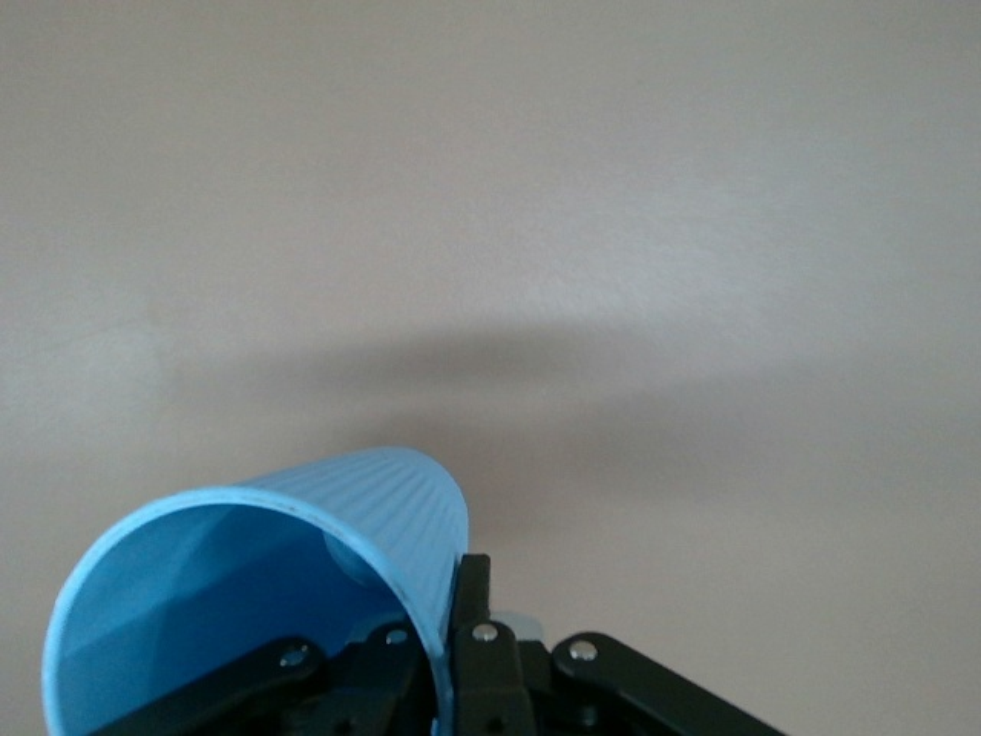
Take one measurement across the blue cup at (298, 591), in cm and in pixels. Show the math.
Real span: about 7.9 cm
Edges: (62, 591), (451, 591)
Span in the image = 451 - 62 = 389 px
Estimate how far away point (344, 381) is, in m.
0.337
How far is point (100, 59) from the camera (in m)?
0.332
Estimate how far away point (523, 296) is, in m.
0.322
